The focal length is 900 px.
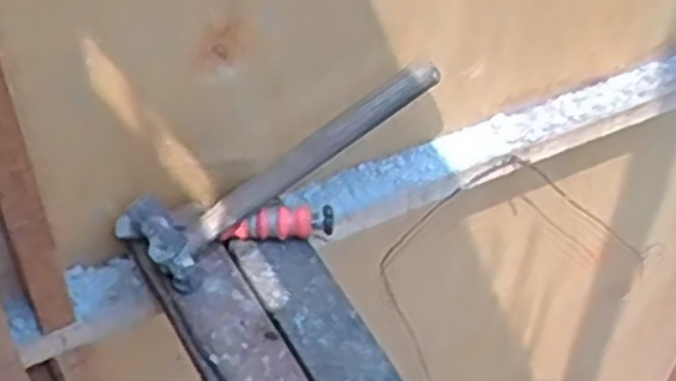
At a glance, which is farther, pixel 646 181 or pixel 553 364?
pixel 553 364

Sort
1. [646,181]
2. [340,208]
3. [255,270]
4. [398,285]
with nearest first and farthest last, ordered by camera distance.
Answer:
[255,270] → [340,208] → [398,285] → [646,181]

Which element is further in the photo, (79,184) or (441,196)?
(441,196)

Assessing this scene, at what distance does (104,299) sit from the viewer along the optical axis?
2.895 feet

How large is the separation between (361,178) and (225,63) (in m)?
0.233

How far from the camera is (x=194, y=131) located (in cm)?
86.5

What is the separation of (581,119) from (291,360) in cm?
52.5

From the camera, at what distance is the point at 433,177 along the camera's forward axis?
3.307 feet

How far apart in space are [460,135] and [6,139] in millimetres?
522

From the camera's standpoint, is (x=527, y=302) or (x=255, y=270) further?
(x=527, y=302)

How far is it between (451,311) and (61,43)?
733 millimetres

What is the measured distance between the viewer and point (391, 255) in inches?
41.42

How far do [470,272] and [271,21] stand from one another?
0.588m

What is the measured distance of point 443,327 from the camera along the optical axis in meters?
1.305

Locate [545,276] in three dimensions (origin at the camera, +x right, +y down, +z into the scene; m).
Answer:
(0.336, 0.139, 1.447)

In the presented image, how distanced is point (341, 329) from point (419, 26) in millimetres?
329

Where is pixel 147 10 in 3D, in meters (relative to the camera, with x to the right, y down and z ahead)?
(-0.161, -0.152, 0.766)

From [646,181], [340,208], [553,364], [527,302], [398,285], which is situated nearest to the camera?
[340,208]

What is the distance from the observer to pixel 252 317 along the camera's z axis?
811 millimetres

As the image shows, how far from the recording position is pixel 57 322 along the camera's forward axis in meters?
0.843

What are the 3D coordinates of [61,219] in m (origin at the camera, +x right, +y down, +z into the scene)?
(-0.268, 0.028, 0.876)

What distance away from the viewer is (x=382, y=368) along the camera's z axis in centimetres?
77.8

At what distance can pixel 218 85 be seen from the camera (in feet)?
2.728
